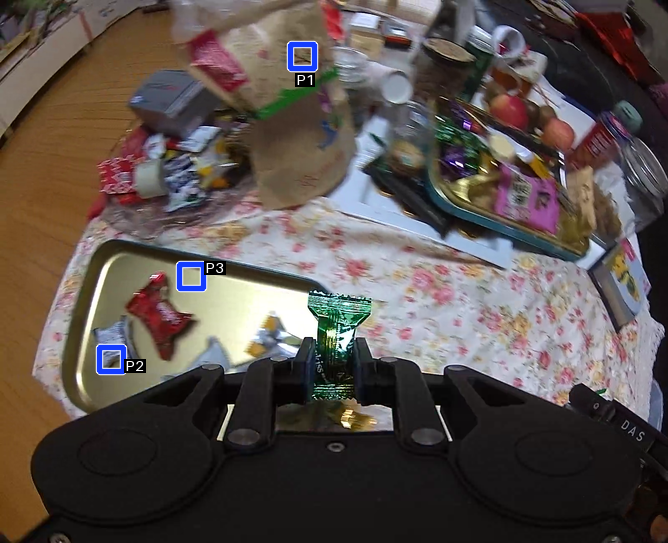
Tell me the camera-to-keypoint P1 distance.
around 27.2 cm

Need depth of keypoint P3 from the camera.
around 32.3 cm

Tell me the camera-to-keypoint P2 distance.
around 26.5 cm

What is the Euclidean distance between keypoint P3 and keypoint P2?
around 13.6 cm

